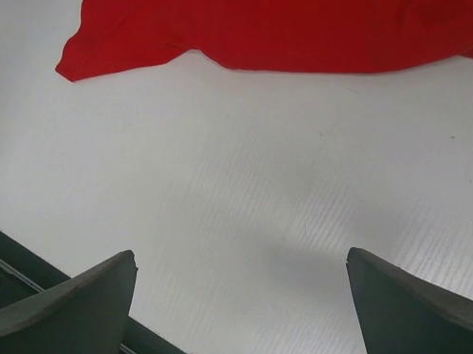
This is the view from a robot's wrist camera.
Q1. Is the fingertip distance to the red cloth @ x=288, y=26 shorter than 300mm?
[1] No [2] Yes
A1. 2

